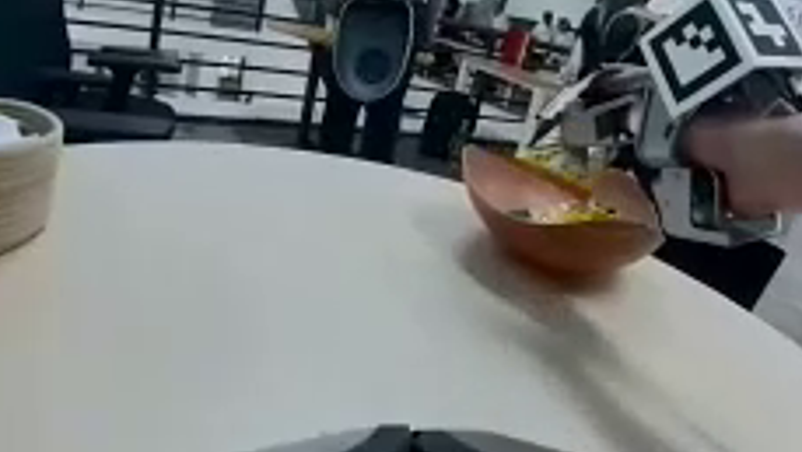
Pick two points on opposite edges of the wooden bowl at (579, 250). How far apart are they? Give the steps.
Real size ≈ 19.1 cm
Edges: (473, 204), (659, 236)
Apparent size = √((659 - 473)² + (236 - 204)²) = 189 px
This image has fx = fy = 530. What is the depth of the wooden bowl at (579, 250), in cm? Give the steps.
Depth = focal length × real size / apparent size = 530 × 19.1 / 189 = 53.6 cm
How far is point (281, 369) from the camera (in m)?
0.331
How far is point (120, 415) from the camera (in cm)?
26.0
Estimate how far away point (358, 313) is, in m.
0.413
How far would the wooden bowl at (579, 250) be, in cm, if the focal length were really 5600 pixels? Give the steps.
Depth = focal length × real size / apparent size = 5600 × 19.1 / 189 = 565.9 cm
